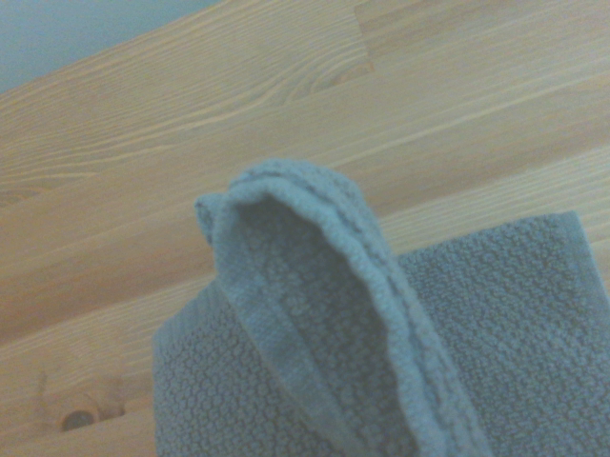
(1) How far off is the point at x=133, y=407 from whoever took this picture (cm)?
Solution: approx. 28.5 cm
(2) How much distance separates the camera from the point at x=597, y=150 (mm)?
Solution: approx. 262 mm
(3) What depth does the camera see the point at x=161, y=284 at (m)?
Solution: approx. 0.304 m
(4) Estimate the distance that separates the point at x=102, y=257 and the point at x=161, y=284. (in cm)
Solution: approx. 4.2 cm
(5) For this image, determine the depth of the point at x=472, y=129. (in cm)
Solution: approx. 28.2 cm
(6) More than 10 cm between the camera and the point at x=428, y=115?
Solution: yep
